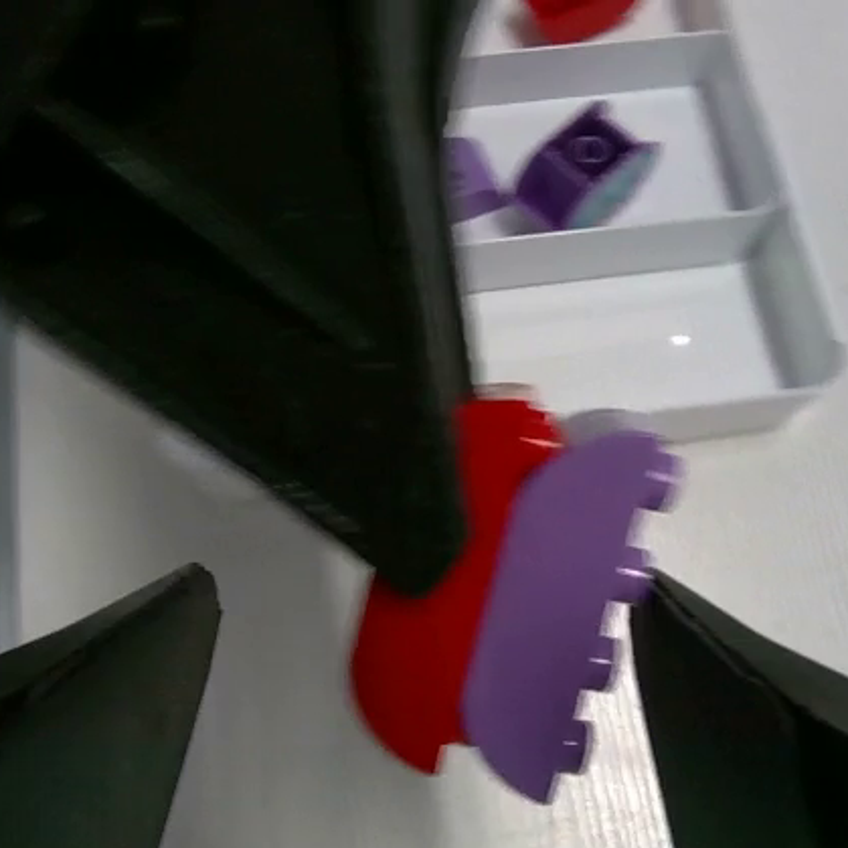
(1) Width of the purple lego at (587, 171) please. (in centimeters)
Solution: I'd estimate 5.2 cm.
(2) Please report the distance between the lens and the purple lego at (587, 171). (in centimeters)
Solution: Estimated at 33.3 cm.
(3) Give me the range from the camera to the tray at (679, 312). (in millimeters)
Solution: About 361 mm from the camera.
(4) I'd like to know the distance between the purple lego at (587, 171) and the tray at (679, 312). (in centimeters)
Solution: Approximately 7.6 cm.
